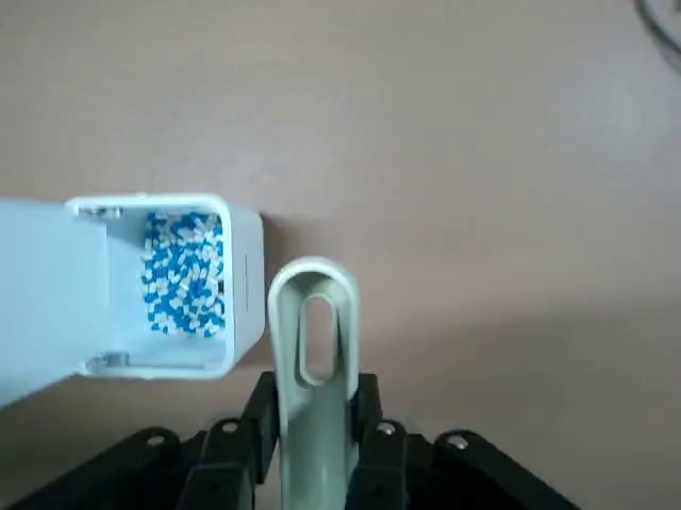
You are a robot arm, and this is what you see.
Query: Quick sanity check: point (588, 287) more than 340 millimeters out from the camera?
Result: yes
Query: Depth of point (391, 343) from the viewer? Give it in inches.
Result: approx. 17.5 inches
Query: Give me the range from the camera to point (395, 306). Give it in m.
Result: approx. 0.442 meters
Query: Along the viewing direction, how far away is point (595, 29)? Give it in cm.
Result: approx. 41.0 centimeters
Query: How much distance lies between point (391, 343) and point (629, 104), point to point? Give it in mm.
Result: approx. 344 millimeters
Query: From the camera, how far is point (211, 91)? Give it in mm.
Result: approx. 442 millimeters
